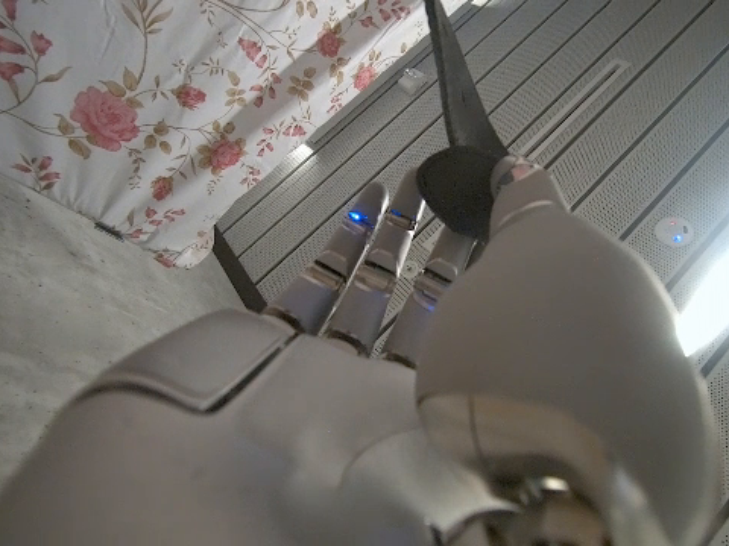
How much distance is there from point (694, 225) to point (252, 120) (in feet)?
4.627

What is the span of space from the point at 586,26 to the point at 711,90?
689 millimetres

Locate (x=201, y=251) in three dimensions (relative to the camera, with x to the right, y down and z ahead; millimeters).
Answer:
(-363, -44, 830)

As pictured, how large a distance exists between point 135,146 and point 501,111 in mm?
1521

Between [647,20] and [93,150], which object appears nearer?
[93,150]

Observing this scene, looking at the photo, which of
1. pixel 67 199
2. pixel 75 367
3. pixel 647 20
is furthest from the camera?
pixel 647 20

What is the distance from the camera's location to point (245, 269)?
5.587ft

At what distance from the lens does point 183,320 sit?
997 mm

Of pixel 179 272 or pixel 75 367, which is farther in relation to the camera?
pixel 179 272

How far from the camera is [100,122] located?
1.957 ft

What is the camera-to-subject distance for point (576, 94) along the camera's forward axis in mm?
1483

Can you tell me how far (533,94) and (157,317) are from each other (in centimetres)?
173.8

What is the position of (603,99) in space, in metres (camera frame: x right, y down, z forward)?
(1.081, -0.727, 1.417)

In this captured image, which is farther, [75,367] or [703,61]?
[703,61]

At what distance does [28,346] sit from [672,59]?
226.4 centimetres

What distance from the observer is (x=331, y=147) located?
6.214 ft

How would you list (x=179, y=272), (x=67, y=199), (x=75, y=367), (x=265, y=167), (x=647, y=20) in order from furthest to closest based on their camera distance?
(x=647, y=20) → (x=179, y=272) → (x=265, y=167) → (x=67, y=199) → (x=75, y=367)

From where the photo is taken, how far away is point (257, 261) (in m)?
1.706

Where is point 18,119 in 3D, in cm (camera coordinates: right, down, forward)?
(-47.7, -19.8, 55.4)

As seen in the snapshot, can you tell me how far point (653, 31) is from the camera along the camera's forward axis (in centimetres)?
148.7

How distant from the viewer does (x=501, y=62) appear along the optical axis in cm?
174.8

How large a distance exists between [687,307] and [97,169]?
152.0 centimetres

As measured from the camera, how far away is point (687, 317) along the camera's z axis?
934 millimetres
